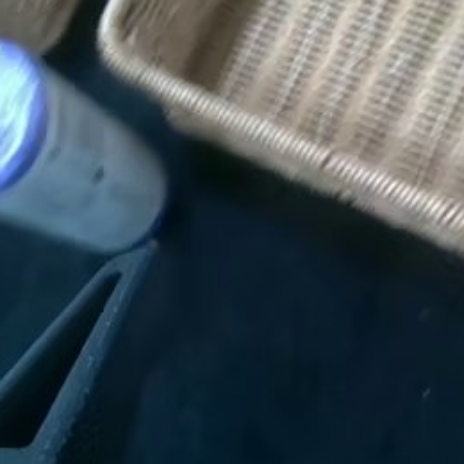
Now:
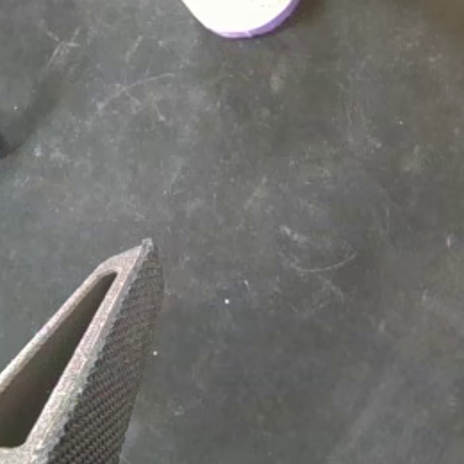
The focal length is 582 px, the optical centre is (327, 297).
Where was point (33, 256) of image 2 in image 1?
out of view
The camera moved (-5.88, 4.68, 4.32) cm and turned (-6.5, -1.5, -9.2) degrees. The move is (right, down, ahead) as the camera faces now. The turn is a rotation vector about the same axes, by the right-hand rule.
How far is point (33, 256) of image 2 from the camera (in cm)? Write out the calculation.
In image 1: out of view, so can't triangulate
Depth ≈ 30.7 cm
